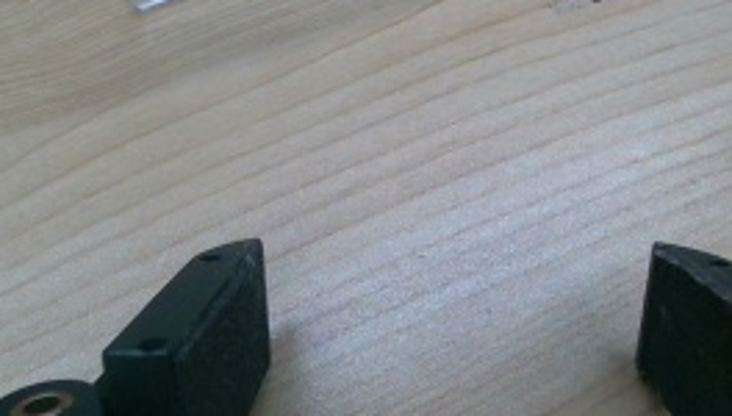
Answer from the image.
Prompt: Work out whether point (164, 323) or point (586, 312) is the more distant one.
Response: point (586, 312)

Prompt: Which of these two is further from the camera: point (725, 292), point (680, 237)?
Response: point (680, 237)

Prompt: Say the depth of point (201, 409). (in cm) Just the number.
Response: 7.7

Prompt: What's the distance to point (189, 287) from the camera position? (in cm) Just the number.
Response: 8.8

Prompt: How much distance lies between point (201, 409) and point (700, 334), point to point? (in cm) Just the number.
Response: 7.9

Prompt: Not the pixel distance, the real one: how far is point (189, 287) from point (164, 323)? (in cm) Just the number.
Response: 1.1

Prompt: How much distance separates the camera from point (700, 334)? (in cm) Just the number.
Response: 9.6

